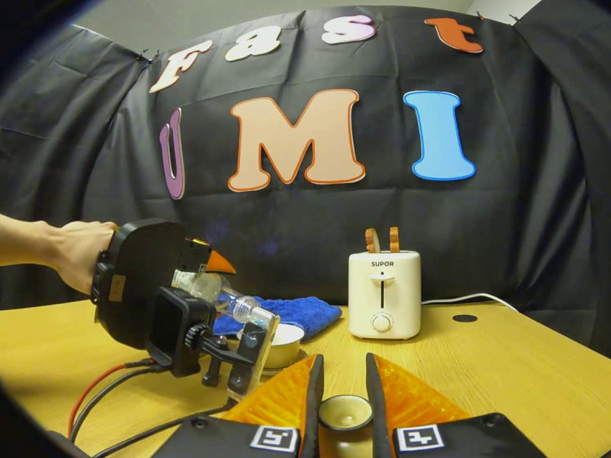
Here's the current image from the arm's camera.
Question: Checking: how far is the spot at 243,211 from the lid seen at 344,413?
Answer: It's about 0.684 m.

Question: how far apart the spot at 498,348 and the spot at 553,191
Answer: Approximately 0.497 m.

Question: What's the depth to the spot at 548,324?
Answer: It's about 0.395 m away.

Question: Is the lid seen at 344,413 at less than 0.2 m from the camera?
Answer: yes

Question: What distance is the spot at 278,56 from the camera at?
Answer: Roughly 0.718 m from the viewpoint.

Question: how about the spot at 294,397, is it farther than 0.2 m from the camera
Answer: no

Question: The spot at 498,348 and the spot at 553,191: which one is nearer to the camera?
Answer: The spot at 498,348, I think.

